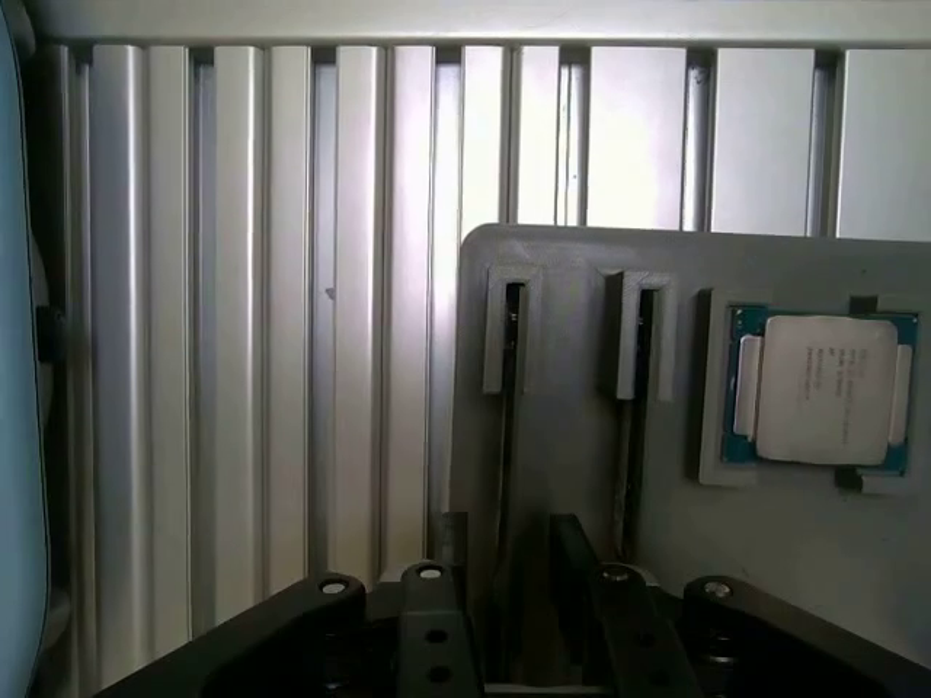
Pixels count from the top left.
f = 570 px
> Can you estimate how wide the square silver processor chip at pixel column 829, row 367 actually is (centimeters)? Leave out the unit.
3.8
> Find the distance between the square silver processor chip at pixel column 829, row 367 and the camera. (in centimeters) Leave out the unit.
16.0
